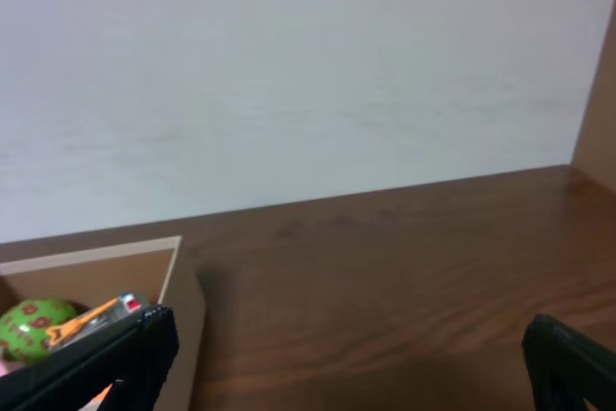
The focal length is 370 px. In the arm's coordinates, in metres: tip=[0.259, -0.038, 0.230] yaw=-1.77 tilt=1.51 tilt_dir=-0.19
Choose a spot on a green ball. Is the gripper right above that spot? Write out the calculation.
Green ball: at (19, 332)
Where the gripper would land: below the image
Error right in the image ≈ -0.325 m
Error up in the image ≈ 0.173 m
Image right, in the arm's axes = (cos(yaw), sin(yaw)) = (cos(-1.77), sin(-1.77)) = (-0.198, -0.980)
Image up, in the arm's axes = (-sin(yaw), cos(yaw)) = (0.980, -0.198)
Move = error right * image right + error up * image up = -0.325 * (-0.198, -0.980) + 0.173 * (0.980, -0.198) = (0.234, 0.284) m
Target = tip + move = (0.259, -0.038) + (0.234, 0.284) = (0.493, 0.246) m
Distance to move = sqrt(0.234^2 + 0.284^2) = 0.368 m
Lined up (within 0.02 m)? 0.368 >= 0.02, so no
